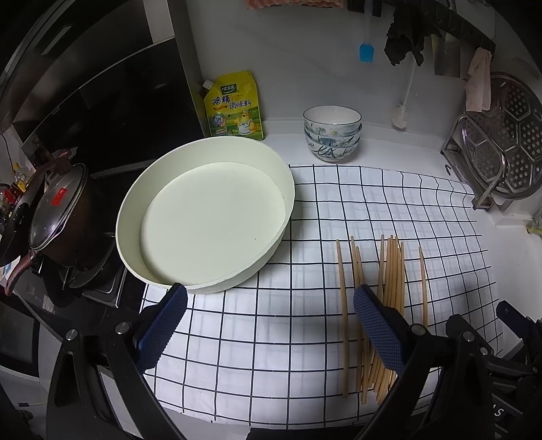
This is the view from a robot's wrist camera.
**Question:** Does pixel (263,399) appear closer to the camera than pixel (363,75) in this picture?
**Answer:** Yep

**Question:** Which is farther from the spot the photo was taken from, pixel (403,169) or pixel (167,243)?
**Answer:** pixel (403,169)

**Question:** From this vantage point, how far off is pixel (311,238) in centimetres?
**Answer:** 32.4

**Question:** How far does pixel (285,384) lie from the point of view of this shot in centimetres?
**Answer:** 21.0

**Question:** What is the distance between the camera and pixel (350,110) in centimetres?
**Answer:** 36.4

